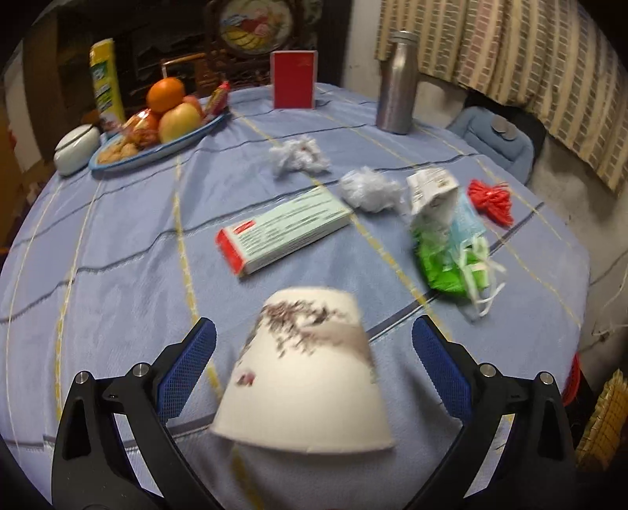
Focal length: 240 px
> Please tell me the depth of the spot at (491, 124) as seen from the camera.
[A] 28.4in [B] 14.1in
[A] 28.4in
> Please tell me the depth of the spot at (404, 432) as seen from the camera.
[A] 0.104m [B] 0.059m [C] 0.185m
[A] 0.104m
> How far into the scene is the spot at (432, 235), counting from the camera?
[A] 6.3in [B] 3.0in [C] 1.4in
[A] 6.3in
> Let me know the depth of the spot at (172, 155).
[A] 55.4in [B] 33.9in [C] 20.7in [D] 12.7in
[D] 12.7in
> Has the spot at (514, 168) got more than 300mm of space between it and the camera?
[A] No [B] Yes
[B] Yes
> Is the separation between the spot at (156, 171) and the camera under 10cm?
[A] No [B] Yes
[A] No
